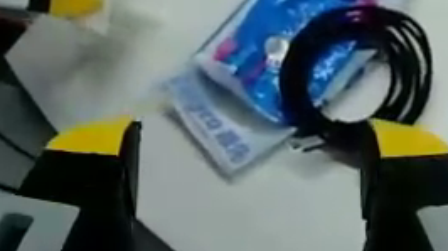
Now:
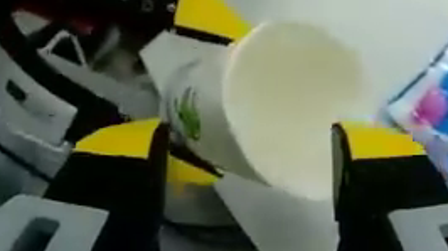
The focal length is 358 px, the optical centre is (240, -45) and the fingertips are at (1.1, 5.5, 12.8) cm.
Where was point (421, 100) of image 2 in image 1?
[218, 49]
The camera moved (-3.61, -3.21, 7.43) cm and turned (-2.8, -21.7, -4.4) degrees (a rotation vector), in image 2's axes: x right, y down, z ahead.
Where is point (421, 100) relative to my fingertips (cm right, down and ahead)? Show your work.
In image 1: (218, 49)
Lens distortion: too large to triangulate
Depth ≈ 20.4 cm
Right of the camera ≈ 12.2 cm
Down from the camera ≈ 9.7 cm
Offset = (right, down, depth) - fingertips = (12.2, 9.7, 20.4) - (1.1, 5.5, 12.8) = (11.1, 4.2, 7.6) cm
If I closed now, would that point be between the fingertips? no
